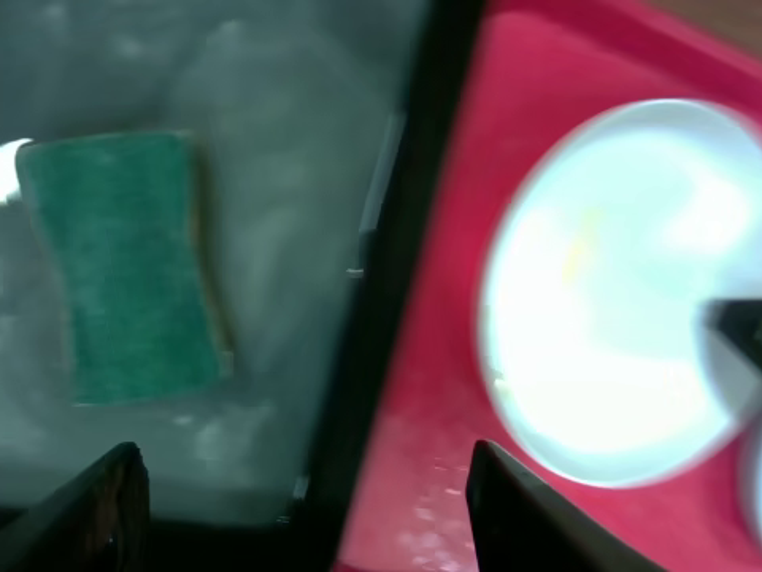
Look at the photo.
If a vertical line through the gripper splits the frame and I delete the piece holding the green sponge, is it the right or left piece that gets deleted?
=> left
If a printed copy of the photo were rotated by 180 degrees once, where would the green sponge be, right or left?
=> right
